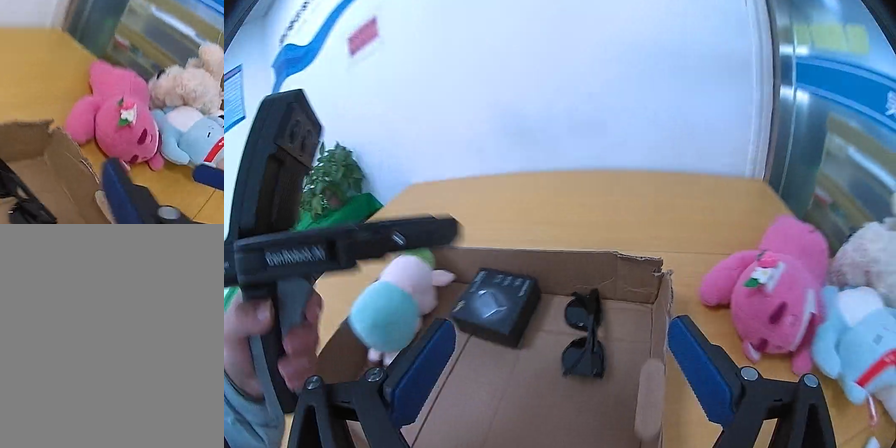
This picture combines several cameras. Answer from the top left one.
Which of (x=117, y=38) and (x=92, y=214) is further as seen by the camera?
(x=117, y=38)

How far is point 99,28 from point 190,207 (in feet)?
2.309

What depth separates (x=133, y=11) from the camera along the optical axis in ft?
2.766

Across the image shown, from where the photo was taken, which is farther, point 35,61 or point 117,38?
point 117,38

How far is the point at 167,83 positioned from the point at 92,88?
0.193 m

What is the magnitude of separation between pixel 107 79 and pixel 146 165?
0.697 ft

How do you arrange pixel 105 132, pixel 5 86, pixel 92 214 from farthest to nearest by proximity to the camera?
pixel 5 86, pixel 105 132, pixel 92 214

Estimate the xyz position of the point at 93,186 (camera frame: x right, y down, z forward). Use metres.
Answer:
(-0.023, 0.108, 0.370)

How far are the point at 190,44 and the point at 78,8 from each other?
0.443m

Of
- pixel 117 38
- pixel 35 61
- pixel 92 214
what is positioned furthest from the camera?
pixel 117 38

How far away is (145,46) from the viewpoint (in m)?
0.847

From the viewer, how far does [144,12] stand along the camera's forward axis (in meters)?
0.818

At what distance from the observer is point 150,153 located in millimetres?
496

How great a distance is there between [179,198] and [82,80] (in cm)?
39.5

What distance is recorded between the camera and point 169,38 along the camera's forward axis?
78.7 centimetres

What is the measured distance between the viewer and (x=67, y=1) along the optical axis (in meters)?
0.896

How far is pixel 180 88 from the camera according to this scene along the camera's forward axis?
1.891 ft

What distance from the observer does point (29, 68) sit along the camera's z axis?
2.063 feet

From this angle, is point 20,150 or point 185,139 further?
point 185,139

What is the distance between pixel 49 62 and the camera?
0.699 meters

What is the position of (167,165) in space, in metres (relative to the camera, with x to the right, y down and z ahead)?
(0.130, 0.119, 0.579)

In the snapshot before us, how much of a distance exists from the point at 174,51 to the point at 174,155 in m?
0.377

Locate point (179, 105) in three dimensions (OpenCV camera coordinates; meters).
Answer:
(0.165, -0.014, 0.621)
